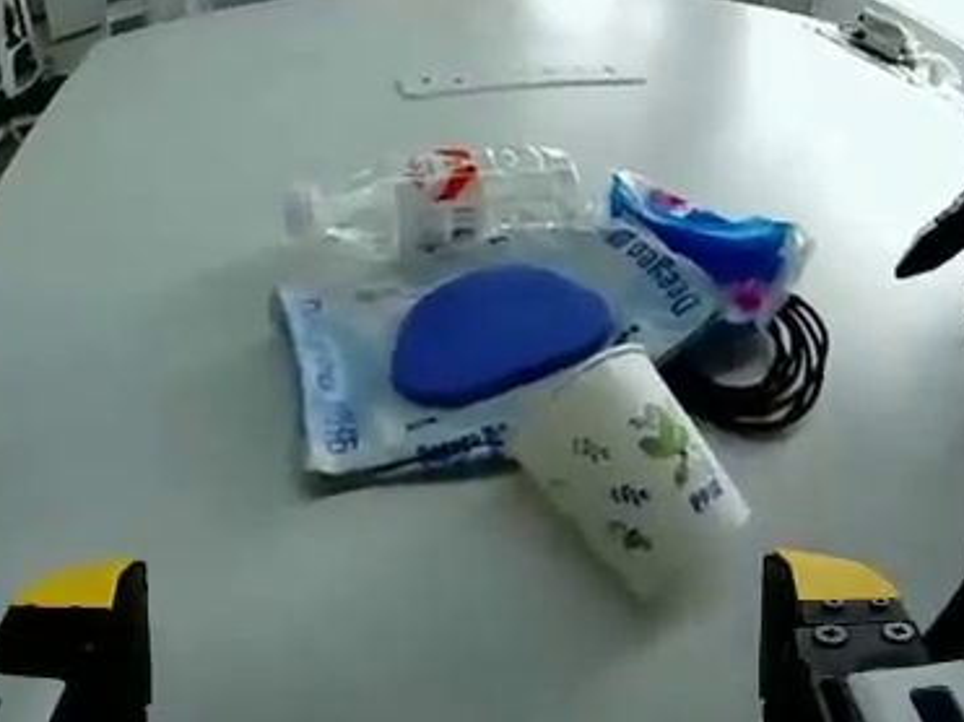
Distance of the blue disc from the lens?
1. 1071 millimetres
2. 267 millimetres
3. 535 millimetres
4. 134 millimetres
-> 2
distance from camera to the paper cup?
1. 559 millimetres
2. 180 millimetres
3. 317 millimetres
-> 2
Longest side of the blue disc — how long?
1. 206 millimetres
2. 110 millimetres
-> 2
Estimate, in the real 3D scene, the distance from the blue disc at (500, 328) to the paper cup at (604, 435).
1. 99 millimetres
2. 187 millimetres
-> 1
